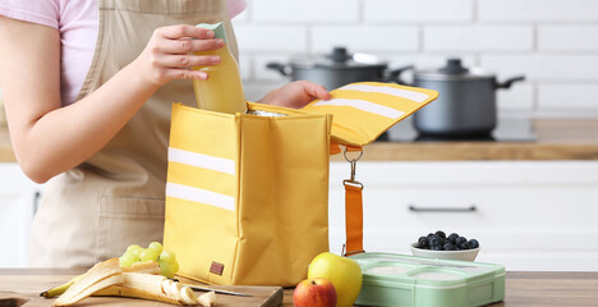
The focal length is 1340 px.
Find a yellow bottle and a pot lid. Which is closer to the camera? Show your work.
Yellow bottle: pixel (220, 79), depth ≈ 185.7 cm
Pot lid: pixel (339, 60), depth ≈ 314.7 cm
Depths: 185.7 < 314.7
Closer to the camera: yellow bottle
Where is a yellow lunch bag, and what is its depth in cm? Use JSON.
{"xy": [266, 182], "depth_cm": 182.8}
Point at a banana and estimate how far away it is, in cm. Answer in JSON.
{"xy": [129, 269], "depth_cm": 180.0}
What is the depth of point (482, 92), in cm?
306.8
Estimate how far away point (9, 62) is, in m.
1.95
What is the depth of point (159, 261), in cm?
183.6
